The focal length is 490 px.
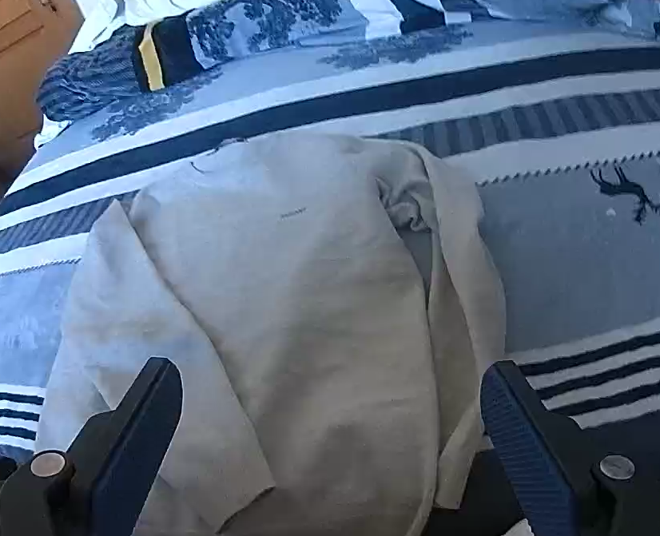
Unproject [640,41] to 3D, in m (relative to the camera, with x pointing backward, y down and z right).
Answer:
(-0.721, -0.418, 0.591)

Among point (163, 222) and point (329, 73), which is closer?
point (163, 222)

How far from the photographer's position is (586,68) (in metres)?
0.694

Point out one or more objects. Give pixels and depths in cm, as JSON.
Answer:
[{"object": "beige sweatshirt", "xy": [292, 291], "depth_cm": 51.0}]

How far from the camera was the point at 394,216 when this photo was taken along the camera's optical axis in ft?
1.829

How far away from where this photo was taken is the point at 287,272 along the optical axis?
1.748 ft

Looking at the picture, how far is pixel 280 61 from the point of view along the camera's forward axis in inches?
40.95

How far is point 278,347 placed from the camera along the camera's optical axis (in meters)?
0.468

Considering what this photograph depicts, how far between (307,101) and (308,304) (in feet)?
1.604

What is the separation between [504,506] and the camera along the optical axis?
0.332 metres

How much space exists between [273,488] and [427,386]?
154 mm

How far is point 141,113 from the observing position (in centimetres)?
107.5

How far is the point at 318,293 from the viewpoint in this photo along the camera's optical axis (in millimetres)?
504

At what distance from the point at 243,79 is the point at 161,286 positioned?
0.622 metres

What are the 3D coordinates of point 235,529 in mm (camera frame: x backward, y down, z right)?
(-371, 223, -79)

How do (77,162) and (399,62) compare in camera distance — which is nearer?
(399,62)

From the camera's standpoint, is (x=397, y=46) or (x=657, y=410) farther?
(x=397, y=46)

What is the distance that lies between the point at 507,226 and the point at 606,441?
0.857ft
